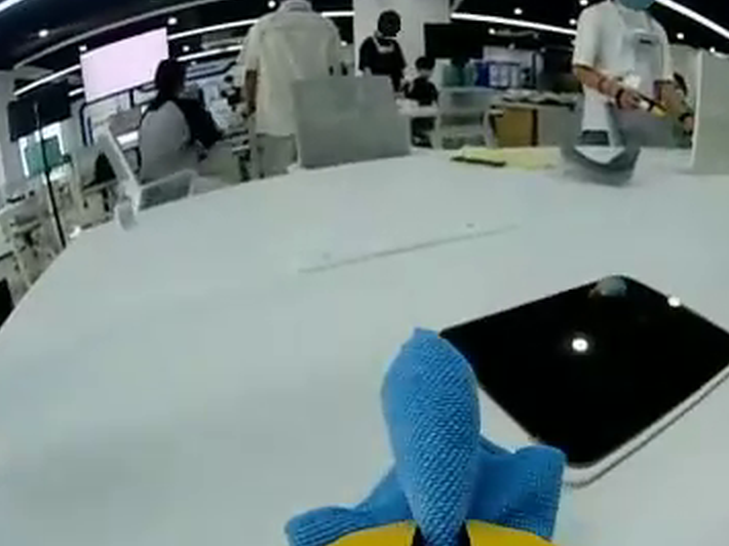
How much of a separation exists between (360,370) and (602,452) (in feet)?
0.566

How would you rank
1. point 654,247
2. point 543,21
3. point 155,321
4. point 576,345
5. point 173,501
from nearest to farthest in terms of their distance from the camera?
point 173,501
point 576,345
point 155,321
point 654,247
point 543,21

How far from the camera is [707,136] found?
2.914 ft

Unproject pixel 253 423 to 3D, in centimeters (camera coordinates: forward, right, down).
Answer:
(26.3, -7.4, 9.5)

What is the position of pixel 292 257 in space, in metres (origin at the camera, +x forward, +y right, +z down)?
(0.520, -0.087, -0.019)

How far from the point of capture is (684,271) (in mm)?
393

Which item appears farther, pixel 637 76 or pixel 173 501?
pixel 637 76

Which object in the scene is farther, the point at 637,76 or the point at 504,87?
the point at 504,87

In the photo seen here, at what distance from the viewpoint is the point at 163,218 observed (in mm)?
817

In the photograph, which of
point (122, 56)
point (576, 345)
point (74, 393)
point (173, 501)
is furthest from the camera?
point (122, 56)

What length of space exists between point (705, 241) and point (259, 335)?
23.04 inches

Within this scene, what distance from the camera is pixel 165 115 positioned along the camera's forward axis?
2.048 metres

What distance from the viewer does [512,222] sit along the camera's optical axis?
56.4 centimetres

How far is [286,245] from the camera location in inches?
22.09

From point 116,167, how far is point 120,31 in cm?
478.2

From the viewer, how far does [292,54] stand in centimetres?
200.4

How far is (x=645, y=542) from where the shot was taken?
0.144 metres

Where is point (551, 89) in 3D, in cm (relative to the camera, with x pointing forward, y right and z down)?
(543.7, 254.3, -272.6)

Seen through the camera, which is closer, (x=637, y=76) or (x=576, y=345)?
(x=576, y=345)

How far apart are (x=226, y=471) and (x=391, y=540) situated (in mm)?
174

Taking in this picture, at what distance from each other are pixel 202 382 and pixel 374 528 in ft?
0.821

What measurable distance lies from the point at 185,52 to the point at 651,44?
20.476 ft

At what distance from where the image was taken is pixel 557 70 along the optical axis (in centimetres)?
527.7
